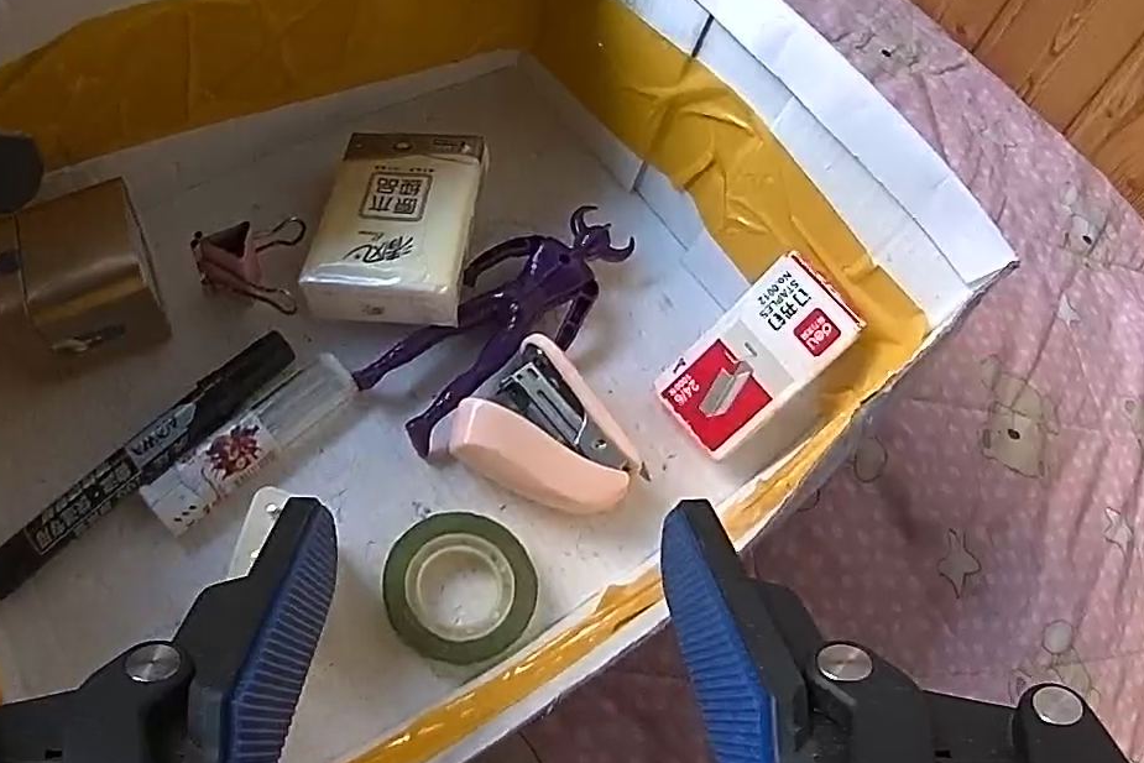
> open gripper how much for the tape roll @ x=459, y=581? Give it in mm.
47 mm
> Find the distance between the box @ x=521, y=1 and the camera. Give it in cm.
31.1 cm
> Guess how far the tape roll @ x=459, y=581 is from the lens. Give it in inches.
9.1 in
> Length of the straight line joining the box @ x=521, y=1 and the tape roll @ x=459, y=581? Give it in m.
0.235 m
